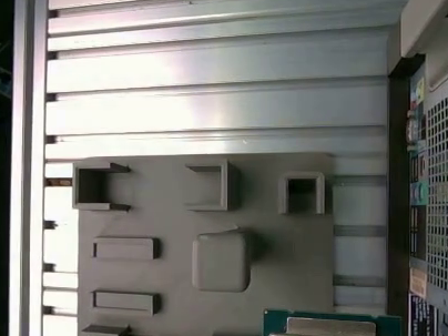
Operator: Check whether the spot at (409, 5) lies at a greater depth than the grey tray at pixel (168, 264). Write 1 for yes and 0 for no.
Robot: 0
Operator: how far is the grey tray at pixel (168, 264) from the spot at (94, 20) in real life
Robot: 9 in
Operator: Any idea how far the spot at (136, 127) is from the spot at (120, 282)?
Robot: 5 in
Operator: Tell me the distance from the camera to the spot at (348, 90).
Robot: 14 in
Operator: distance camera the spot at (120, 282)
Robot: 15 in
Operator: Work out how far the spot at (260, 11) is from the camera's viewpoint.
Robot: 15 in
